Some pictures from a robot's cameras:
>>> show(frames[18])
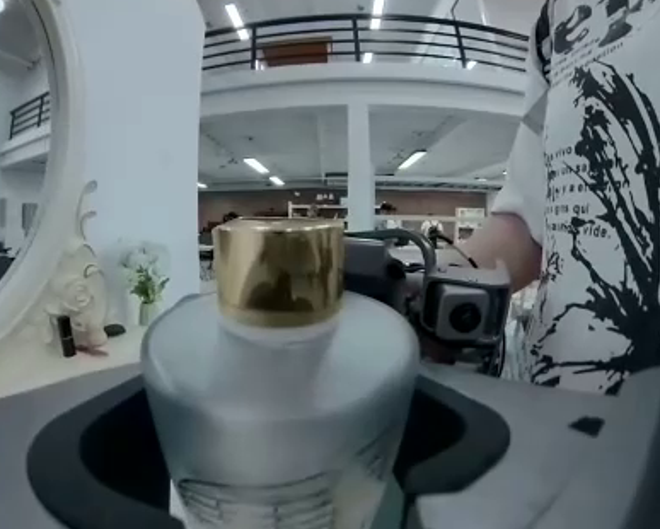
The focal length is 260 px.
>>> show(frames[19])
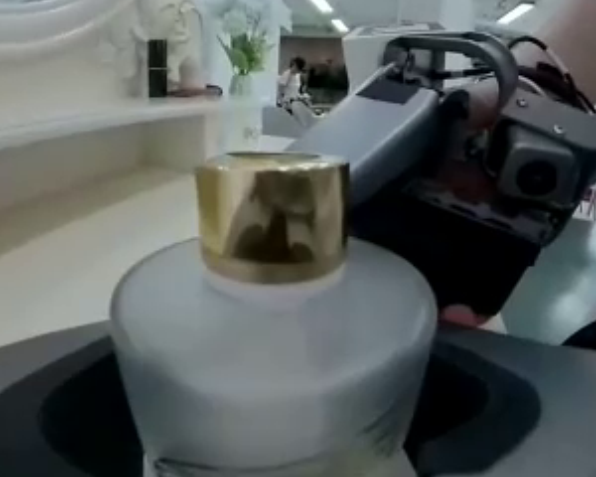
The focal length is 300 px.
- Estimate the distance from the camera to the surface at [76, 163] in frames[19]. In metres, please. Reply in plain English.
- The camera is 0.28 m from the surface at [76, 163] in frames[19].
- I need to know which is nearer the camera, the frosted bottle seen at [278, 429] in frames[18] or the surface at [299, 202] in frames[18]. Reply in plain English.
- The frosted bottle seen at [278, 429] in frames[18].
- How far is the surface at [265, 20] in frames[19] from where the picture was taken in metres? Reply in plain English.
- That's 0.42 m.
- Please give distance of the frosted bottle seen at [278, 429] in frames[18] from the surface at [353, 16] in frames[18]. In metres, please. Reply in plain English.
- roughly 4.07 m
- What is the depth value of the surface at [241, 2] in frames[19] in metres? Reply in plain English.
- Estimated at 0.39 m.
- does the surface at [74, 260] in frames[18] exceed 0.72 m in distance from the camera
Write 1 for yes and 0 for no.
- 0
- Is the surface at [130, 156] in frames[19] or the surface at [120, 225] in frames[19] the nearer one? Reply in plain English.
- The surface at [120, 225] in frames[19], by the look of it.
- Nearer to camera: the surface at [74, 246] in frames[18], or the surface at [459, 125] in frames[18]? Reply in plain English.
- I'd say the surface at [74, 246] in frames[18].
